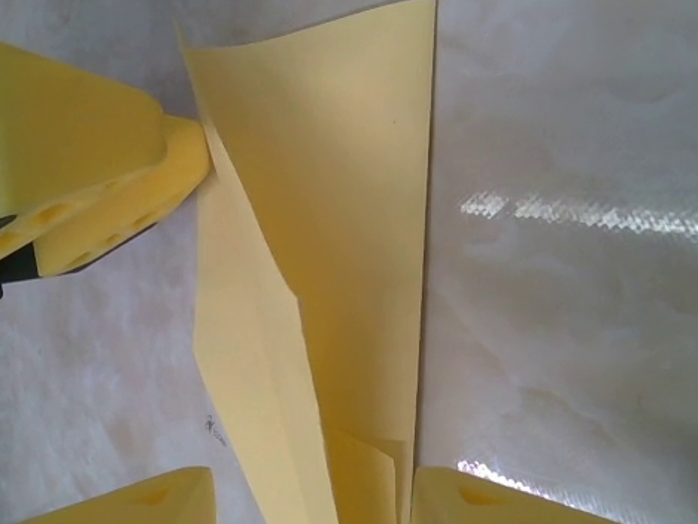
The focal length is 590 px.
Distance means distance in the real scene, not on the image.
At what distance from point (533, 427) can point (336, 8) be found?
0.356 ft

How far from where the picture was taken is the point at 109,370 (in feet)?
0.830

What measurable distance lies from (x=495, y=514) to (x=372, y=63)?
0.104m

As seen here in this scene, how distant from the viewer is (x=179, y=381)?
21.1cm

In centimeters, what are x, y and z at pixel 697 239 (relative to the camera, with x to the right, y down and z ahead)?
(5.6, -0.4, 9.7)

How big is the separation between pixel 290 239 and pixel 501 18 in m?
0.074

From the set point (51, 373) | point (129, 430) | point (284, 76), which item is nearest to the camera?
point (284, 76)

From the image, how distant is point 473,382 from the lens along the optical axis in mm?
126

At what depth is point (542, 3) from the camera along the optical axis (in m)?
0.112

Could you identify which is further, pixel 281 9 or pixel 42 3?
pixel 42 3

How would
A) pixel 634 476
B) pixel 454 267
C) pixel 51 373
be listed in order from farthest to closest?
pixel 51 373 > pixel 454 267 > pixel 634 476

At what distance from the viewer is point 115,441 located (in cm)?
25.2

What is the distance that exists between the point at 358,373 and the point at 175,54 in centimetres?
12.9

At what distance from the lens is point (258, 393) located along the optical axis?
0.177m

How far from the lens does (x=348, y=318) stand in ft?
0.487

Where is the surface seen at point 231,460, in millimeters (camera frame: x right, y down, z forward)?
(-39, 65, 190)

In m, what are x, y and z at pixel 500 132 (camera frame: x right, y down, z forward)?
(0.030, -0.026, 0.119)

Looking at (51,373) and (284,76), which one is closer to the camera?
(284,76)

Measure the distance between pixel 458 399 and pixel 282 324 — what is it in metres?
0.054

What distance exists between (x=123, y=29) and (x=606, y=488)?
222 millimetres

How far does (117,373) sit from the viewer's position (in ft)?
0.810

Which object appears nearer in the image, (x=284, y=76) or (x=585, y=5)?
(x=585, y=5)

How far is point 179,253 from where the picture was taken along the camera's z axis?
0.675 ft
